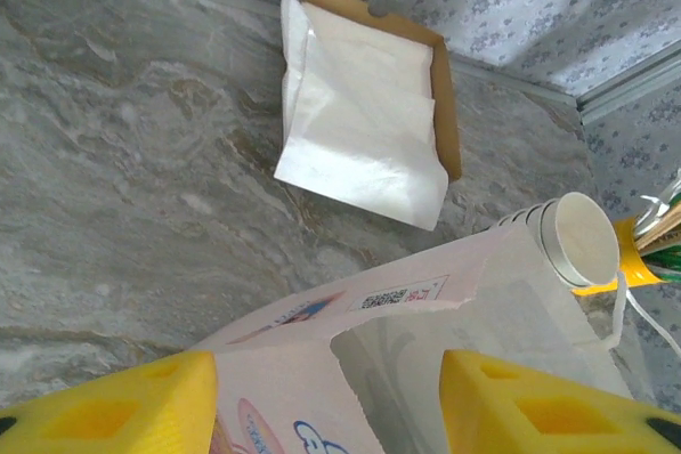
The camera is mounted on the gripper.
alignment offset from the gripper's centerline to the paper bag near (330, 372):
right: 1 mm, down: 38 mm
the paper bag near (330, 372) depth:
144 mm
